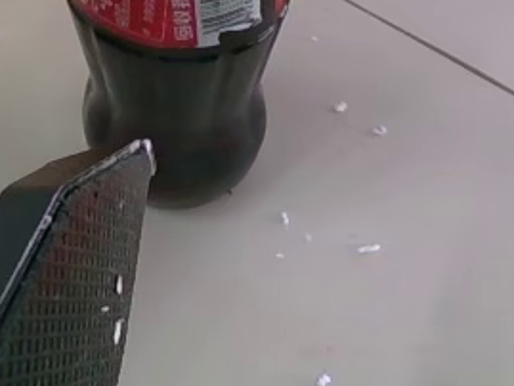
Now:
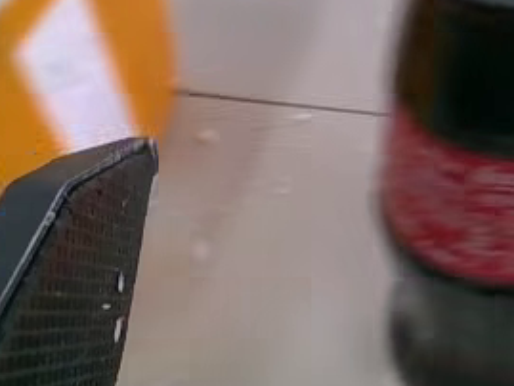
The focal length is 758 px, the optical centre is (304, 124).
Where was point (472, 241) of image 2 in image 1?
out of view
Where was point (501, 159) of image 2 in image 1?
out of view
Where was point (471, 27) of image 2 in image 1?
out of view
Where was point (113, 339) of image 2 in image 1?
on the gripper
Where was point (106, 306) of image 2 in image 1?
on the gripper
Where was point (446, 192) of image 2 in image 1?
out of view
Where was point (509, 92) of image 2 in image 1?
out of view
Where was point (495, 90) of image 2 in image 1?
out of view
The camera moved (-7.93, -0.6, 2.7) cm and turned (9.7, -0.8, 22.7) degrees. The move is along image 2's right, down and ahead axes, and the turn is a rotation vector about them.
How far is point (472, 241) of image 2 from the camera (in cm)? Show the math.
Same point in image 1: out of view, so can't triangulate
Depth by eye ≈ 15.2 cm
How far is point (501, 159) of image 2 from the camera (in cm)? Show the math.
Same point in image 1: out of view, so can't triangulate
Depth by eye ≈ 13.8 cm
